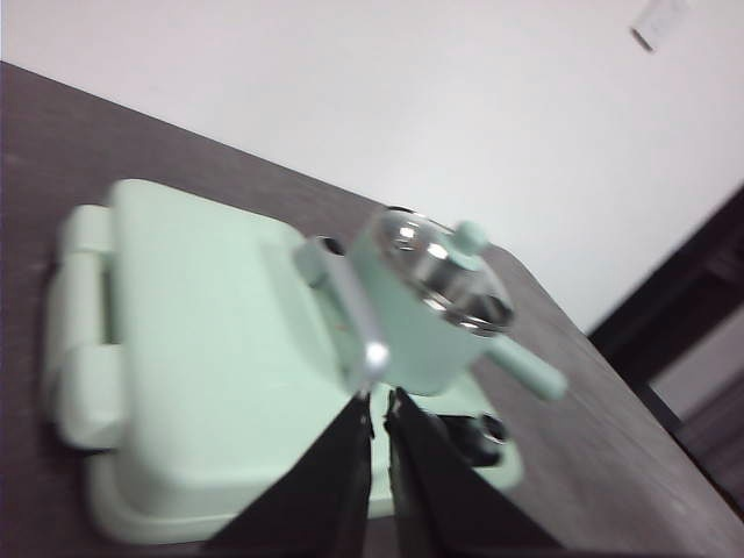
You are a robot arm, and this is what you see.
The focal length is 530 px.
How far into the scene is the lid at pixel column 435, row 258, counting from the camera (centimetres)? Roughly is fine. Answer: Depth: 46 centimetres.
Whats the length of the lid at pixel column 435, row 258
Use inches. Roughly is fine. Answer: That's around 6 inches.
